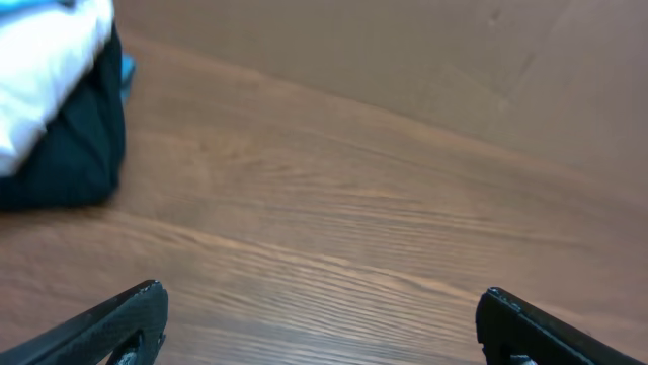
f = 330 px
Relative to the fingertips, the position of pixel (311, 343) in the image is lower.
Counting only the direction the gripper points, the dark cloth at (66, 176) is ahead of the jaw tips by 13 cm.
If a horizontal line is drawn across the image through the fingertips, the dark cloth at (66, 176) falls above it.
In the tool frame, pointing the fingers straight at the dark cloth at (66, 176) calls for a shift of 18 cm left and 2 cm down.
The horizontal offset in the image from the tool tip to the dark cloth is 18 cm left.
